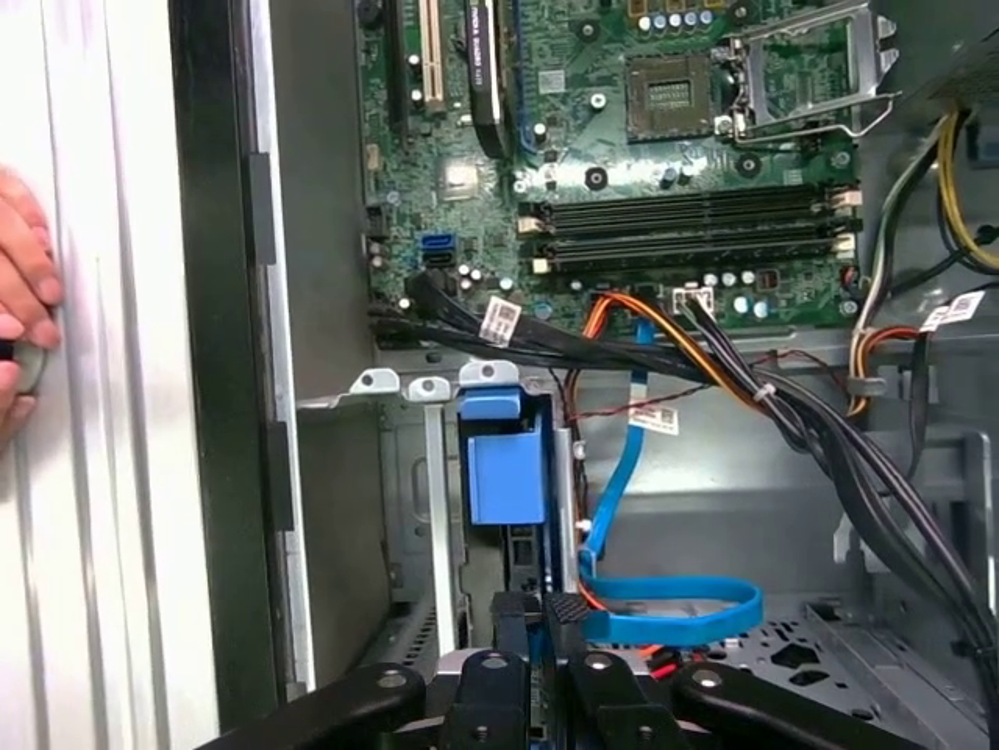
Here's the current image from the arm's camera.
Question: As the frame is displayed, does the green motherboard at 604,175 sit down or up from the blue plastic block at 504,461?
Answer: up

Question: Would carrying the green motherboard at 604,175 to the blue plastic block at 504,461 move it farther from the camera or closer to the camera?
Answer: closer

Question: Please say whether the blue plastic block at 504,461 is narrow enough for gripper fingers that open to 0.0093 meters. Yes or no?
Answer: No

